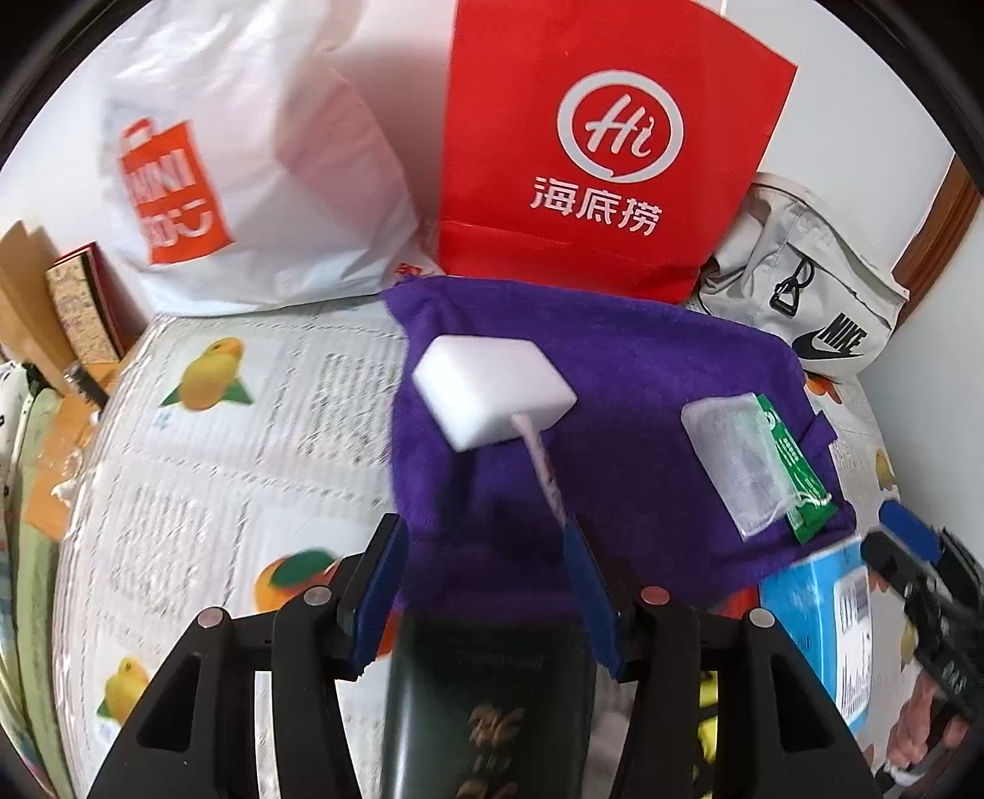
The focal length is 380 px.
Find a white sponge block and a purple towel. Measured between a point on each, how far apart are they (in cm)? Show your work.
White sponge block: pixel (492, 386), depth ~ 17.7 cm
Purple towel: pixel (615, 393), depth ~ 25.5 cm
Offset in the image plane ~ 8.9 cm
Depth offset = 25.5 - 17.7 = 7.8 cm
Total distance = sqrt(offset in the image plane**2 + depth offset**2) = sqrt(8.9**2 + 7.8**2) = 11.8 cm
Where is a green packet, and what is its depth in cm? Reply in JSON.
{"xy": [800, 467], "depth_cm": 23.0}
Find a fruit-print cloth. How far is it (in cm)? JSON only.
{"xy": [216, 431], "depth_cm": 20.1}
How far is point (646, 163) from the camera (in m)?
0.192
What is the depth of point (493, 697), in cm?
10.7
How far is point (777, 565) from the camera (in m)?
0.169
